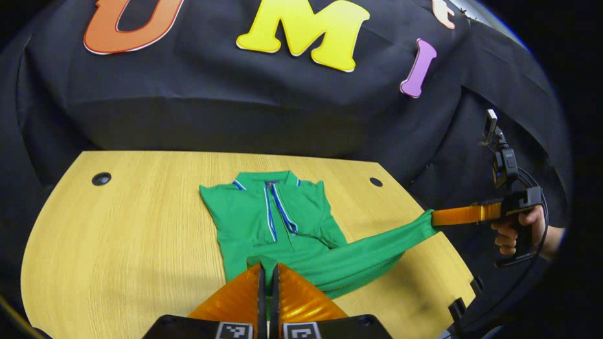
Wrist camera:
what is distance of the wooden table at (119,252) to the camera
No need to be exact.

~20 cm

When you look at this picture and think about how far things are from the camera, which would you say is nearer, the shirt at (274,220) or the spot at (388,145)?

the shirt at (274,220)

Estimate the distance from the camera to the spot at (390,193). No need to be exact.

~64 cm

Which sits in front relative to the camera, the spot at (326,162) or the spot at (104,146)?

the spot at (104,146)

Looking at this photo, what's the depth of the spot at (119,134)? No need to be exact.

~39 cm

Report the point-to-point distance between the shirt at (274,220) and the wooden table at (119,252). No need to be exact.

~29 cm

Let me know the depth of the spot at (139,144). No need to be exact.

~44 cm

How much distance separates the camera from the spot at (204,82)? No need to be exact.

~42 cm

